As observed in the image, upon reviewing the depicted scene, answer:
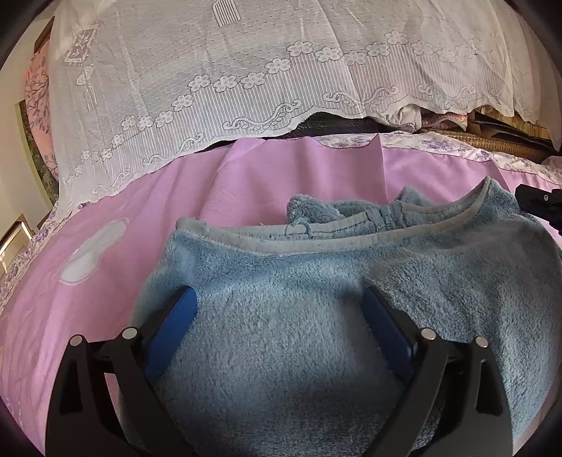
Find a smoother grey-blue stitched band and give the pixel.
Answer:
(316,243)

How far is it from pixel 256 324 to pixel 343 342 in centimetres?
4.4

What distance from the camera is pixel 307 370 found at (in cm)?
8.2

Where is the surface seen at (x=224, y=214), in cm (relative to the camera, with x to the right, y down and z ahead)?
(-5.8, -1.7, 22.6)

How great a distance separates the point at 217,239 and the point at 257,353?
0.204 feet

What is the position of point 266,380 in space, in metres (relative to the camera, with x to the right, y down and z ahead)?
(-0.006, 0.067, 0.080)

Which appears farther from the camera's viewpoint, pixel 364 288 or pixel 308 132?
pixel 308 132

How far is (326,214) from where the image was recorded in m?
0.154

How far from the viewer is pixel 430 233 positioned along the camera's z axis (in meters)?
0.128

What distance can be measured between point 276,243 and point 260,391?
8.0cm

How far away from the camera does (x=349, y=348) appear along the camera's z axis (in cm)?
8.8

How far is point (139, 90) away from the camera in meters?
0.366

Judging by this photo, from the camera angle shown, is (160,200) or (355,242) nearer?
(355,242)

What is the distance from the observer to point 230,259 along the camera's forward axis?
4.49 inches

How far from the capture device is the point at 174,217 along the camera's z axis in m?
0.259

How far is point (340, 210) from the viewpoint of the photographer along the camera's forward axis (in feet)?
0.584

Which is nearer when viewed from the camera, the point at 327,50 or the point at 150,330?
the point at 150,330

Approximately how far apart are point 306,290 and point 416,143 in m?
0.346

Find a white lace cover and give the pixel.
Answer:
(246, 70)
